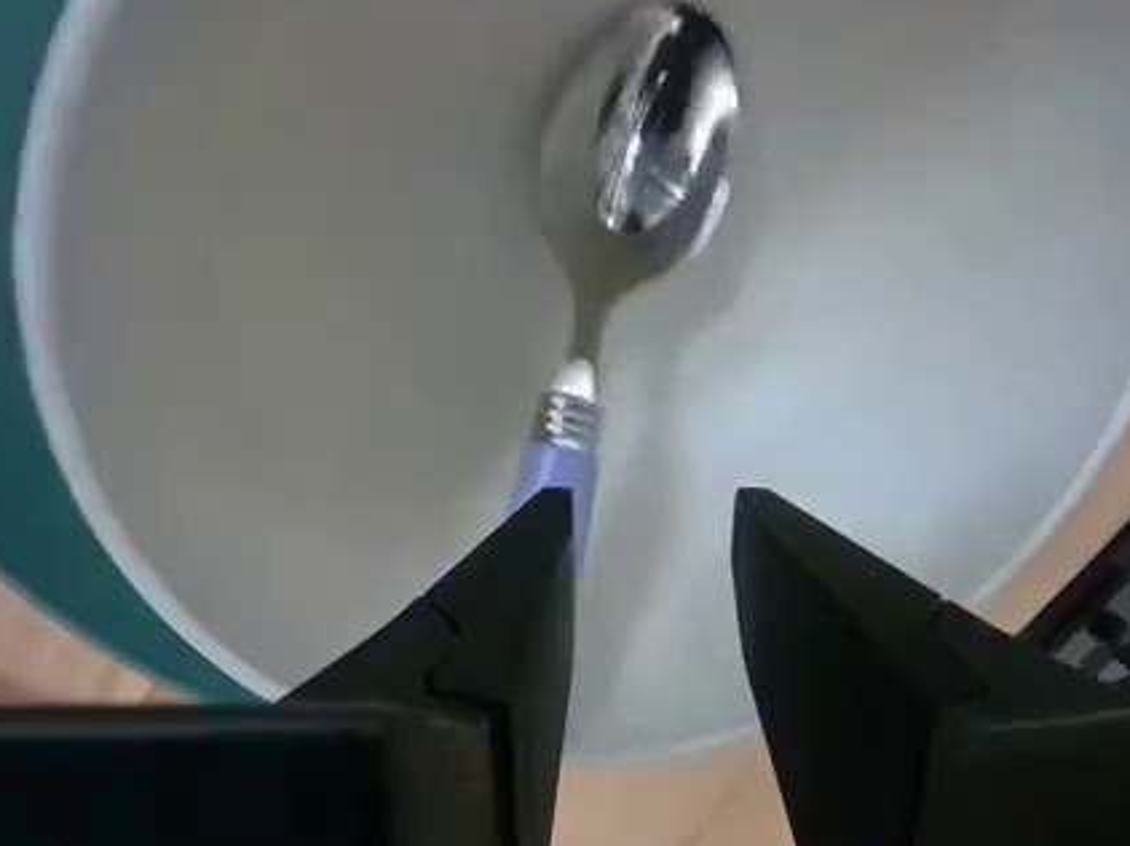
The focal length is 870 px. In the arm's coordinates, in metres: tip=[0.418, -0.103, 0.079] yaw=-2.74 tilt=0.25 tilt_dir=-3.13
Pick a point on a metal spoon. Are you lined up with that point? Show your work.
Metal spoon: pixel (638, 121)
Where the gripper would land: (558, 326)
Error right in the image ≈ 0.014 m
Error up in the image ≈ 0.041 m
Image right, in the arm's axes = (cos(yaw), sin(yaw)) = (cos(-2.74), sin(-2.74)) = (-0.920, -0.391)
Image up, in the arm's axes = (-sin(yaw), cos(yaw)) = (0.391, -0.920)
Move = error right · image right + error up · image up = 0.014 · (-0.920, -0.391) + 0.041 · (0.391, -0.920) = (0.003, -0.043) m
Target = tip + move = (0.418, -0.103) + (0.003, -0.043) = (0.421, -0.146) m
Length of the move = √(0.003² + (-0.043)²) = 0.043 m
Lined up (within 0.02 m)? 0.043 ≥ 0.02, so no
